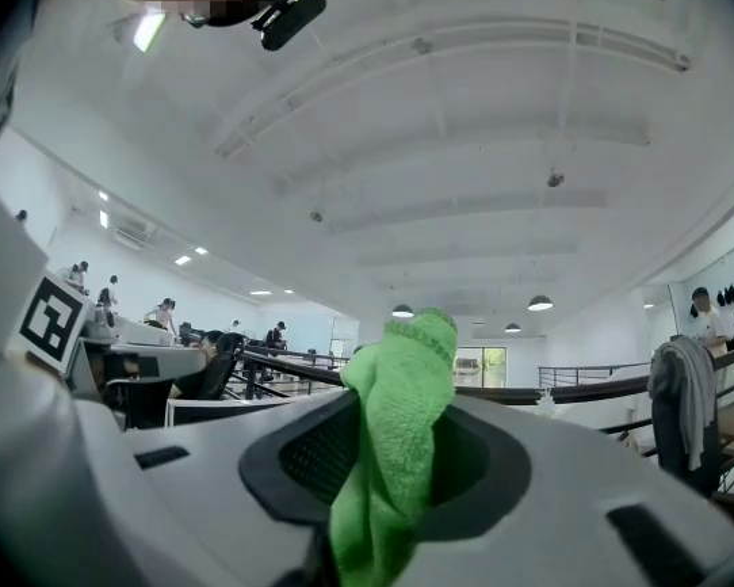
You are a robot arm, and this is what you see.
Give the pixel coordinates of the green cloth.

(x=401, y=376)

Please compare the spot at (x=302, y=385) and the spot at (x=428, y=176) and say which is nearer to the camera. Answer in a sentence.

The spot at (x=428, y=176) is closest.

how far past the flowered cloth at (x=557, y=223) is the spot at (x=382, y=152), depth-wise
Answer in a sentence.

I don't see a flowered cloth.

